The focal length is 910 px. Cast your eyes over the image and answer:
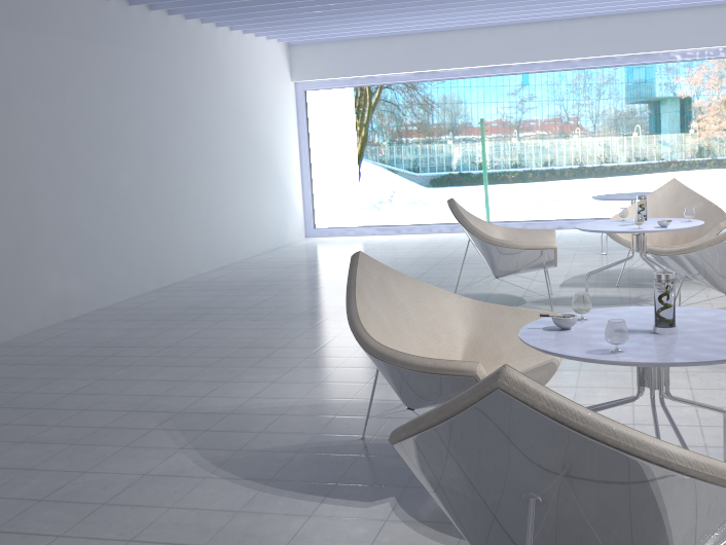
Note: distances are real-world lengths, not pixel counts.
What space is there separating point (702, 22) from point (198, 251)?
6.09m

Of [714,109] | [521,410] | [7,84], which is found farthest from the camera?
[714,109]

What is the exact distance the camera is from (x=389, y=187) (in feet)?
43.4

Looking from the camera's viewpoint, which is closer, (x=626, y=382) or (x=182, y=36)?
(x=626, y=382)

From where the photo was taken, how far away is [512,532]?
1.88 m

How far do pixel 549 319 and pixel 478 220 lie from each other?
353 centimetres

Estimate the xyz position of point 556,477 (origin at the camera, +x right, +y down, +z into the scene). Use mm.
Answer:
(362, 383, 1700)

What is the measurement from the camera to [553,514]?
5.83 ft

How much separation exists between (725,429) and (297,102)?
365 inches

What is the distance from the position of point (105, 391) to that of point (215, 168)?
501 centimetres

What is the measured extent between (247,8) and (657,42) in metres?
4.73

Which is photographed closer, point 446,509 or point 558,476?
point 558,476

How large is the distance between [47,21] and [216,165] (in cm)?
292

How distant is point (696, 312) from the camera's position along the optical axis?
10.2 feet

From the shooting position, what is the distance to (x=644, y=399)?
395 cm

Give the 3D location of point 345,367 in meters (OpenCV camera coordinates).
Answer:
(-0.10, 0.50, 4.84)

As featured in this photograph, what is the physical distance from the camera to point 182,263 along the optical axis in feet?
28.3

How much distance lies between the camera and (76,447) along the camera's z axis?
376cm

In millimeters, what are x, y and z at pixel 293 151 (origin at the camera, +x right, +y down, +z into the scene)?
(-881, -1533, 11577)

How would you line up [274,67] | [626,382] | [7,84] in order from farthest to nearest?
[274,67] → [7,84] → [626,382]

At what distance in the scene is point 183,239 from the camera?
8664mm

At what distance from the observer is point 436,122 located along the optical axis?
1290cm

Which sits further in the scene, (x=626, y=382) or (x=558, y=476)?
(x=626, y=382)
